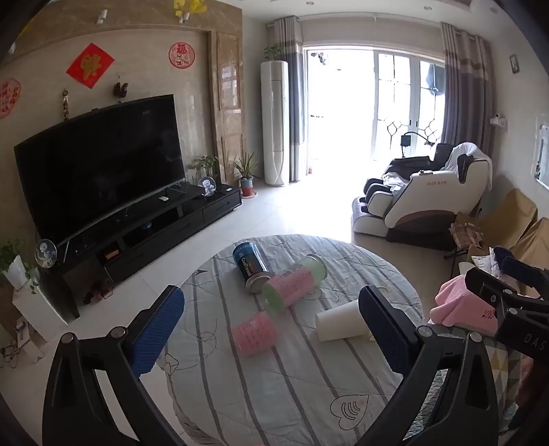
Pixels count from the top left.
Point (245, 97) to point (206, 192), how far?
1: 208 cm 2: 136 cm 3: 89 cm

2: 136 cm

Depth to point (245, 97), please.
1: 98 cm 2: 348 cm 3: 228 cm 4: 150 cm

3: 228 cm

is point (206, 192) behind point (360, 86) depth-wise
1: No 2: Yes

1: No

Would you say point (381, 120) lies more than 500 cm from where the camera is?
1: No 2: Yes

1: No

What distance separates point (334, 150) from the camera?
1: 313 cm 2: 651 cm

1: 313 cm

